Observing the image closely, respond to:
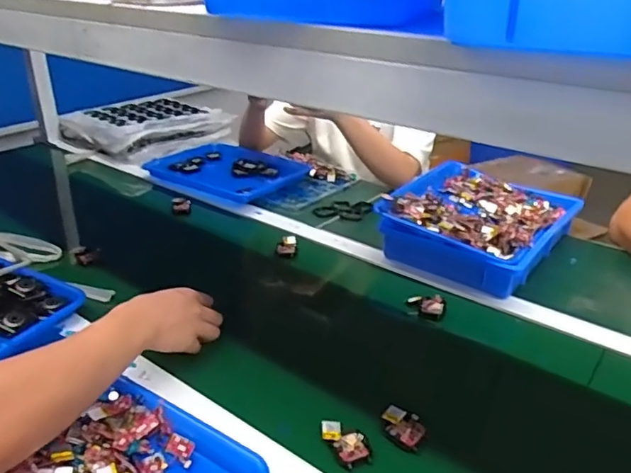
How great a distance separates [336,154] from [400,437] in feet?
2.83

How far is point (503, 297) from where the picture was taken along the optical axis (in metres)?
0.80

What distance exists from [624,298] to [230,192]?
0.72m

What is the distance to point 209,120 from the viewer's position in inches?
55.63

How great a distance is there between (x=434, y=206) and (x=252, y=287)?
518mm

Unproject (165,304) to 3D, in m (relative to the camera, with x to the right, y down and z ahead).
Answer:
(-0.170, 0.078, 0.621)

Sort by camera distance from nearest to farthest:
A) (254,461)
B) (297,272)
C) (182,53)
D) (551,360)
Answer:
1. (182,53)
2. (254,461)
3. (551,360)
4. (297,272)

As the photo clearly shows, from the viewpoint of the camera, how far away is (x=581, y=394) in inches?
35.75

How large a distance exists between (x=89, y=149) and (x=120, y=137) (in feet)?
0.48

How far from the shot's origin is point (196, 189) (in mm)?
1130

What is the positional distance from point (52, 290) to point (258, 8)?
56.2 centimetres

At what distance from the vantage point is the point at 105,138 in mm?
1297

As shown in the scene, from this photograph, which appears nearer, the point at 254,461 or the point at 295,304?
the point at 254,461

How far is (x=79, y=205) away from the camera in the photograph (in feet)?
4.78

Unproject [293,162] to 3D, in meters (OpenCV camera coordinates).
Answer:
(-0.050, -0.166, 1.224)

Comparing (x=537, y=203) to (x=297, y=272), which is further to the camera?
(x=297, y=272)

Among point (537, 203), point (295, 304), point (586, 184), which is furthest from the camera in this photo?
point (586, 184)

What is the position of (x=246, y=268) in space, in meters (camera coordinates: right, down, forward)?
(-0.154, 0.072, 1.216)

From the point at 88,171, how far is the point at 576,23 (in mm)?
1264

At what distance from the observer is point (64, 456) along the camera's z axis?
1.664 ft

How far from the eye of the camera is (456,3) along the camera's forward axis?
0.929 ft

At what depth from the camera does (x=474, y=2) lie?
10.83 inches
